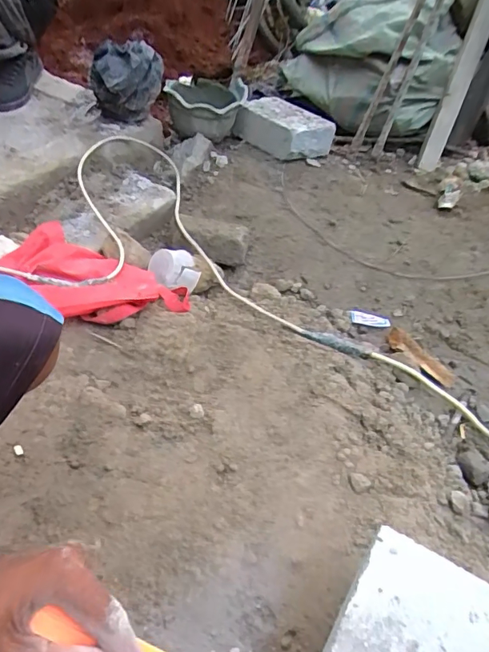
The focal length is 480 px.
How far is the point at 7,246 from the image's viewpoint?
3.297 ft

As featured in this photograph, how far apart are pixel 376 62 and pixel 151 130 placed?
27.62 inches

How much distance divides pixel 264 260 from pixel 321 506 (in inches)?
26.55

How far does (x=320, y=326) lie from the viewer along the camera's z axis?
105.1 centimetres

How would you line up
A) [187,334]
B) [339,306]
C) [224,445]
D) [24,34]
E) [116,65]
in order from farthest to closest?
[24,34], [116,65], [339,306], [187,334], [224,445]

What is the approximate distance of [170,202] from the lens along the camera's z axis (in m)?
1.257

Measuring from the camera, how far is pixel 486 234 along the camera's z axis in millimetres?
1321

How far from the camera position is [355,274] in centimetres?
119.7

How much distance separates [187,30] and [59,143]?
109.1 cm

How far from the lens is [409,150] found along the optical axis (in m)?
1.580

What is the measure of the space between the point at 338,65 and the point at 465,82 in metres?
0.400

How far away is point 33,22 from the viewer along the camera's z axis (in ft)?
4.708

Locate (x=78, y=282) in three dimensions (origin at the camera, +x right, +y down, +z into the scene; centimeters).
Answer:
(-33.9, -8.7, 97.3)

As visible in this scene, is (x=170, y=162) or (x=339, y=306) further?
(x=170, y=162)

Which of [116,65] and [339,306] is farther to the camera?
[116,65]

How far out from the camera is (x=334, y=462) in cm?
78.3

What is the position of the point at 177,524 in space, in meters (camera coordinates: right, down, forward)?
(-0.095, 0.281, 0.666)

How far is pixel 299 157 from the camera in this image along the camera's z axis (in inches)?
58.91

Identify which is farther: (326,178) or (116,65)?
(326,178)

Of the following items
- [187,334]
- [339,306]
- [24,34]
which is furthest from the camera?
[24,34]

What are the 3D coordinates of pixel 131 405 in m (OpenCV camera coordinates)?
(-0.197, 0.139, 0.828)

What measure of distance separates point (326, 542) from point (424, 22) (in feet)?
4.687

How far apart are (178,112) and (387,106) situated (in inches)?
24.83
